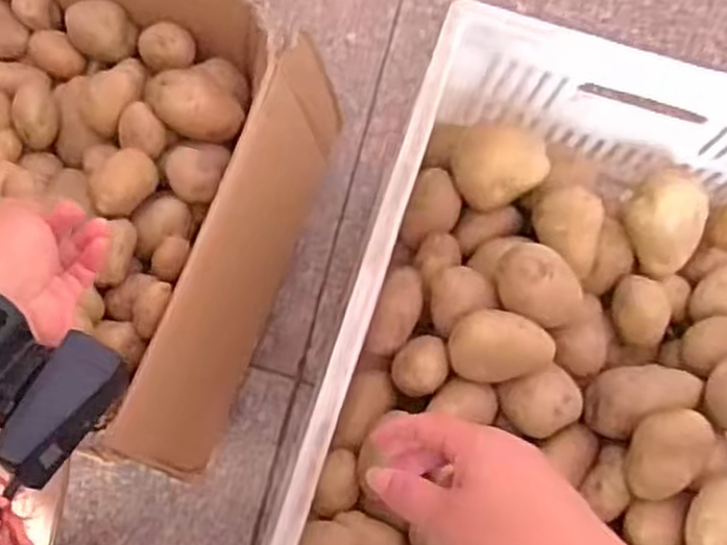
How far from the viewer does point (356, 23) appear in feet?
3.03

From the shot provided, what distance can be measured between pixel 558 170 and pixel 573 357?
0.492 ft

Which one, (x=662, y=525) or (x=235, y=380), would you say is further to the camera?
(x=235, y=380)

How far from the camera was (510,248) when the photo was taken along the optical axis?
0.62m

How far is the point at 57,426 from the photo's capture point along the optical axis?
1.117 feet

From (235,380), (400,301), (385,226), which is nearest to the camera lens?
(385,226)

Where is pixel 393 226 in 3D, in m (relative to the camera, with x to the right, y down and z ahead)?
(0.017, -0.029, 0.547)

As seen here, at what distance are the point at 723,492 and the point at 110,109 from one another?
53.9 cm

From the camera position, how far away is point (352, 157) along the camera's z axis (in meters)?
0.87

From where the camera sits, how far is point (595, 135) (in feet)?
2.30

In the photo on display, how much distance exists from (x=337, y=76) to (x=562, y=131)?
0.930 ft

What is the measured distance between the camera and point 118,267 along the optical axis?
1.985 ft

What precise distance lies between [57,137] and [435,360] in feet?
1.29

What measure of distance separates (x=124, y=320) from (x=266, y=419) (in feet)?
0.69

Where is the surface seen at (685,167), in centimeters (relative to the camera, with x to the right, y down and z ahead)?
(24.7, -8.2, 70.9)

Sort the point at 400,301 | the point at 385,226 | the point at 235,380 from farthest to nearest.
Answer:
the point at 235,380 > the point at 400,301 > the point at 385,226

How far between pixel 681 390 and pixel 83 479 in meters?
0.50

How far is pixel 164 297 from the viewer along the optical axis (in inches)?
23.81

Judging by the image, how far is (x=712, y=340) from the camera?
0.65m

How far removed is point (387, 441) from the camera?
48.0 cm

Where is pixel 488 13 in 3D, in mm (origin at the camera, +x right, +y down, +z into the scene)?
(85, -186, 622)

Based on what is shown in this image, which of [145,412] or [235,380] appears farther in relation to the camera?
[235,380]
